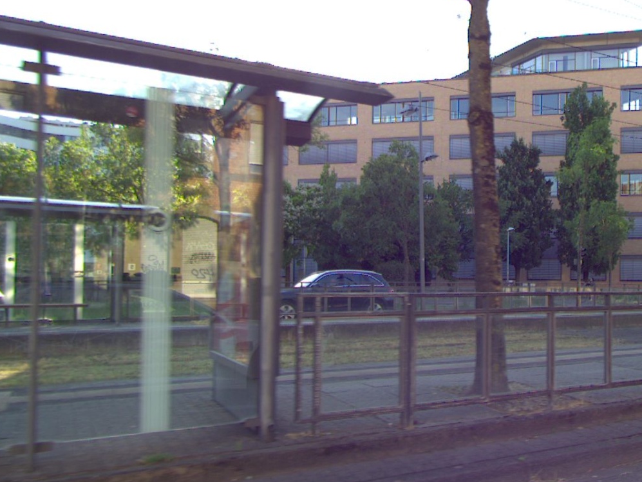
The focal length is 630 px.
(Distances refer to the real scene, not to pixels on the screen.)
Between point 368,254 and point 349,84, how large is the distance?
116ft

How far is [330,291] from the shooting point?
14.8 feet

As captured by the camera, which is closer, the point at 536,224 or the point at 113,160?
the point at 113,160

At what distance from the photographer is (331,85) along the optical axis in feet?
14.7

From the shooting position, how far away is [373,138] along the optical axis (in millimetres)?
60066

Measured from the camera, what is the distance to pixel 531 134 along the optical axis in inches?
2135

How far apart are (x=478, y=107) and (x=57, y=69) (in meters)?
3.58

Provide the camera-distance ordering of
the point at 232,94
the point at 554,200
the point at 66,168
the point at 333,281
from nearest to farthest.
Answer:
the point at 232,94
the point at 333,281
the point at 66,168
the point at 554,200

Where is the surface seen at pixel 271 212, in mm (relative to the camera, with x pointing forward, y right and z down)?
(4455, -319, -180)

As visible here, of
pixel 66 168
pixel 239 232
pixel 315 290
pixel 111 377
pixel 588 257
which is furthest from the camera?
pixel 588 257

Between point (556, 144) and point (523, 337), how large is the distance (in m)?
44.4

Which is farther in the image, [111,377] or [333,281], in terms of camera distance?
[333,281]

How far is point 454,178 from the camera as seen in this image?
56.8 m

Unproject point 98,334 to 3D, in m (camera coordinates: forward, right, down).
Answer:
(12.85, -4.12, 1.72)

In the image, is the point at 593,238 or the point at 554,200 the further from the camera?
the point at 554,200

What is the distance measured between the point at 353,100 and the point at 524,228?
138ft

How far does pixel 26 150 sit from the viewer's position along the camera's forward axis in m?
3.89

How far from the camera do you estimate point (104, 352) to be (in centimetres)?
1170

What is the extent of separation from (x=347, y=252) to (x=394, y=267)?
3319 mm

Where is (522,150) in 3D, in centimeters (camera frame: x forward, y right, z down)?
(4651, 1525, -665)

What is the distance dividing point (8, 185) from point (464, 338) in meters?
33.0

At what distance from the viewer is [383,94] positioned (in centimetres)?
462

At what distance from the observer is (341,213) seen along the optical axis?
3124cm
